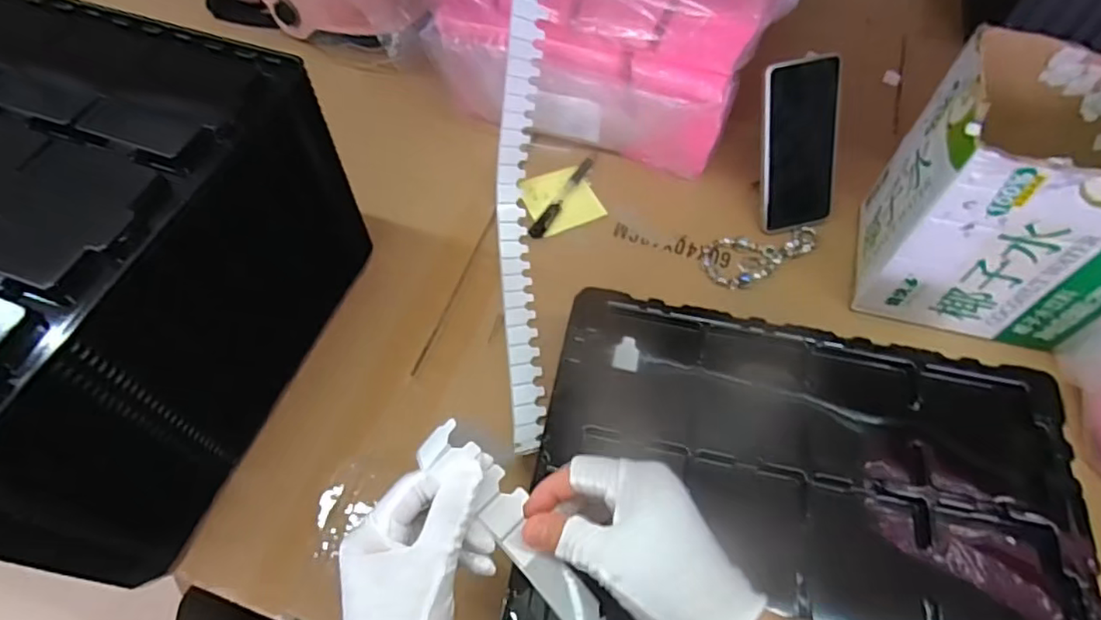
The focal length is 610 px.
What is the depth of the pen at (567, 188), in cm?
65.8
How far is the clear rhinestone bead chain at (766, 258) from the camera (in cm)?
62.4
